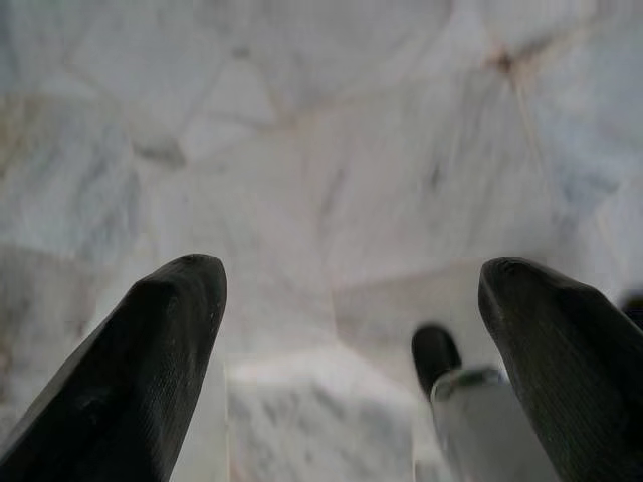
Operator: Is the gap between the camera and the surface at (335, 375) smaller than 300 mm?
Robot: no
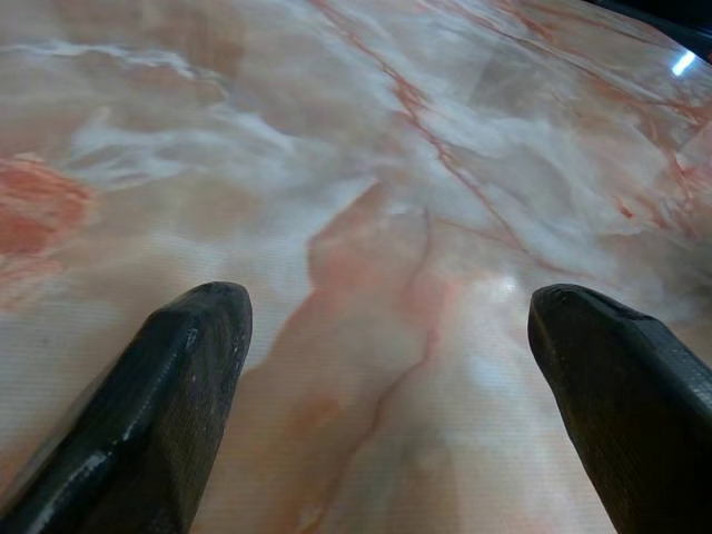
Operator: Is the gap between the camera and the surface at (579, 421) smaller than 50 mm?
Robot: no
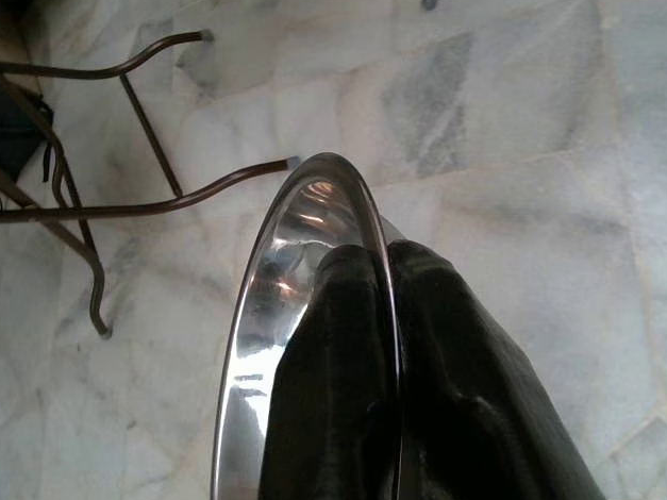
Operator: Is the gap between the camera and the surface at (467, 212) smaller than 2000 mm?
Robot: yes
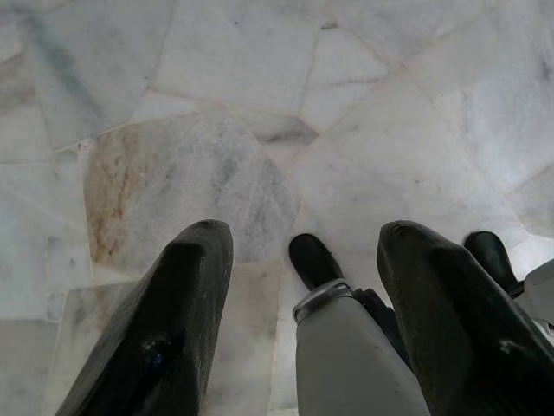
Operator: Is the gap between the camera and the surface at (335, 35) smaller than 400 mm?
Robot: no
